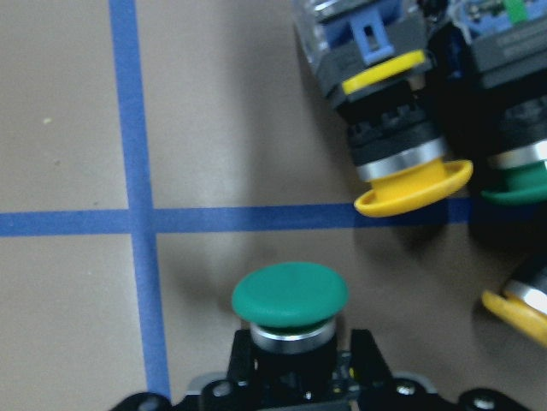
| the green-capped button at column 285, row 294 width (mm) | 42 |
